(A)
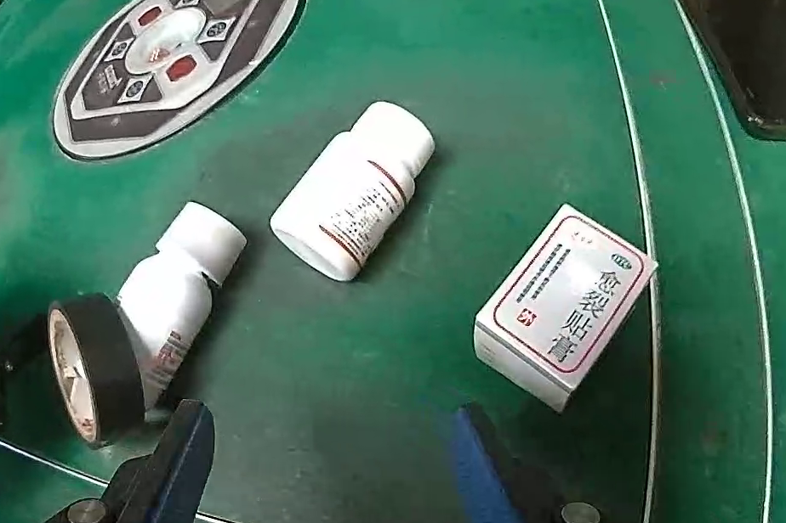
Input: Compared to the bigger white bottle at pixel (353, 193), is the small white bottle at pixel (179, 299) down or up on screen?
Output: down
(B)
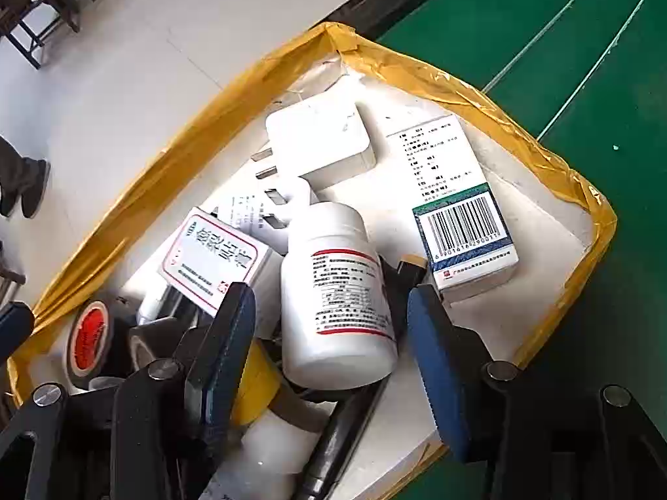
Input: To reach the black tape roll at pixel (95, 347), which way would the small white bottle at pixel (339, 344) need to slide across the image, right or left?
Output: left
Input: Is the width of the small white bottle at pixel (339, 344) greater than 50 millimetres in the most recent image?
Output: no
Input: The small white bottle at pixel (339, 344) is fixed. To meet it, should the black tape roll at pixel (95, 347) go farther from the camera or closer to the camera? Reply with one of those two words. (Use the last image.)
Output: closer
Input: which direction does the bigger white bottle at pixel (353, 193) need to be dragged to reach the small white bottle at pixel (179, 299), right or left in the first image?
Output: left
